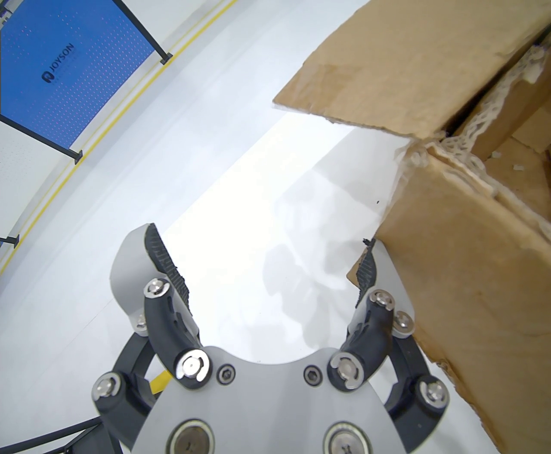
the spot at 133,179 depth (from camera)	1.6 m
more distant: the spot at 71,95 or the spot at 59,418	the spot at 71,95
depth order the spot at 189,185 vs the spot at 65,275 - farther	the spot at 65,275
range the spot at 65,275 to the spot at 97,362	0.8 m
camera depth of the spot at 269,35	1.5 m
